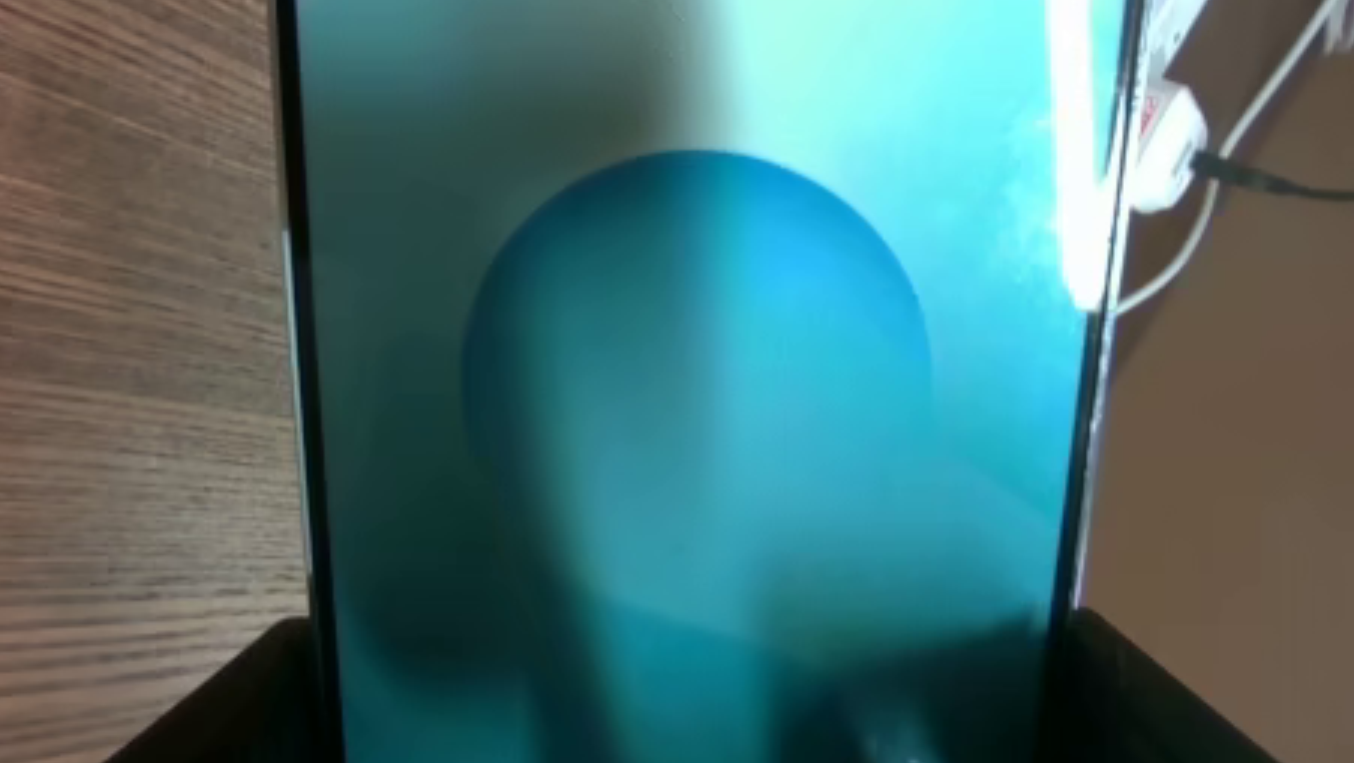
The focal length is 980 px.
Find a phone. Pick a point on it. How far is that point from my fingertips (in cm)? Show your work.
Where the fingertips would meet: at (677, 671), depth ≈ 9.5 cm
Phone: at (707, 55), depth ≈ 7.2 cm
Forward = object depth - fingertip depth = 7.2 - 9.5 = -2.3 cm
Right of the fingertips ≈ 0.2 cm
Down from the fingertips ≈ -5.4 cm
Straight-line distance = √(forward² + right² + down²) = √((-2.3)² + 0.2² + (-5.4)²) = 5.9 cm
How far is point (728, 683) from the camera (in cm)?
8.3
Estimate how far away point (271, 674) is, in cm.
7.9
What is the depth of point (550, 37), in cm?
7.1
